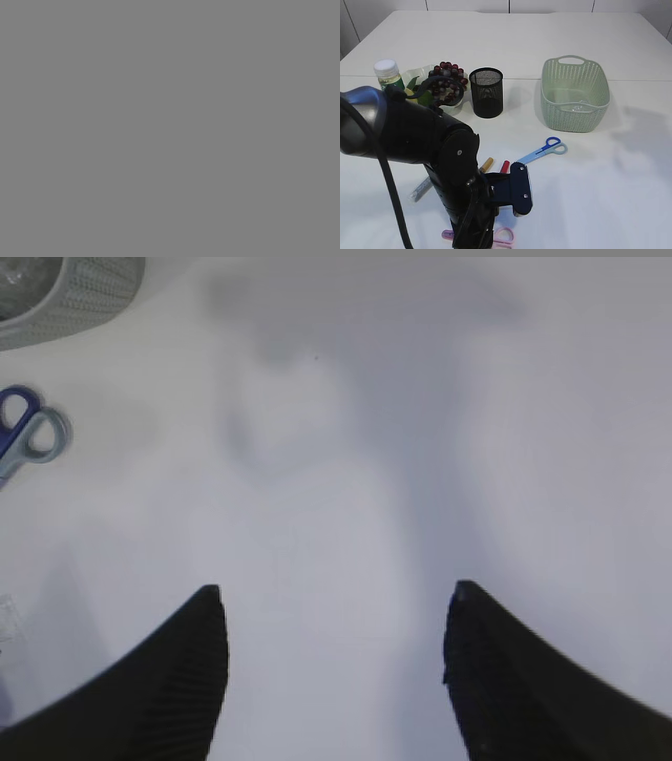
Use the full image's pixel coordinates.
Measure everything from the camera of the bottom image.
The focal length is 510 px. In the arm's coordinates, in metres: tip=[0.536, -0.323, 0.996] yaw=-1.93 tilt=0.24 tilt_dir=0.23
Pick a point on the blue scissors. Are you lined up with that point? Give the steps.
Blue scissors: pixel (26, 436)
Where the gripper would land: (369, 456)
Error right in the picture ≈ -0.217 m
Error up in the picture ≈ 0.009 m
Picture right, in the arm's axes = (cos(yaw), sin(yaw)) = (cos(-1.93), sin(-1.93)) = (-0.352, -0.936)
Picture up, in the arm's axes = (-sin(yaw), cos(yaw)) = (0.936, -0.352)
Move = error right × picture right + error up × picture up = -0.217 × (-0.352, -0.936) + 0.009 × (0.936, -0.352) = (0.085, 0.200) m
Goal = tip + move = (0.536, -0.323) + (0.085, 0.200) = (0.621, -0.123) m
Distance to move = √(0.085² + 0.200²) = 0.217 m
Lined up (within 0.02 m)? 0.217 ≥ 0.02, so no
